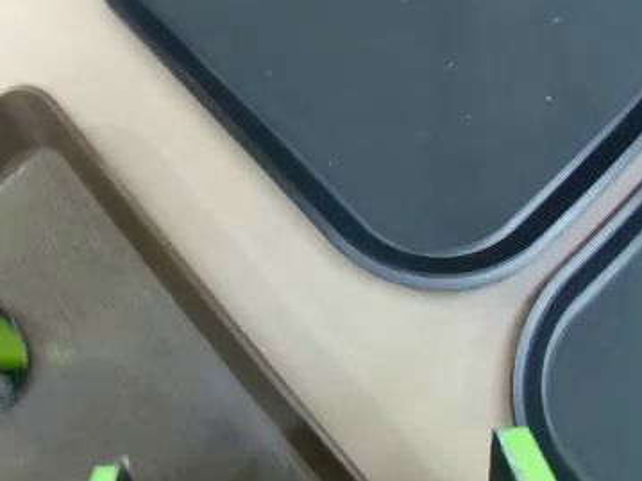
Question: Depth of the spot at <135, 397> from the viewer?
A. 51.2 cm
B. 25.7 cm
Answer: B. 25.7 cm

Question: Depth of the spot at <194, 317> from the viewer?
A. 38.6 cm
B. 11.7 cm
C. 26.0 cm
D. 17.4 cm
Answer: C. 26.0 cm

Question: Depth of the spot at <267, 138> from the viewer?
A. 45.2 cm
B. 27.0 cm
Answer: B. 27.0 cm

Question: Depth of the spot at <276, 431> from the viewer?
A. 24.9 cm
B. 48.0 cm
Answer: A. 24.9 cm

Question: Depth of the spot at <492, 208> from the viewer?
A. 51.1 cm
B. 25.6 cm
Answer: B. 25.6 cm

Question: Depth of the spot at <321, 104> from the viewer?
A. 15.1 cm
B. 48.2 cm
C. 27.0 cm
D. 86.0 cm
Answer: C. 27.0 cm

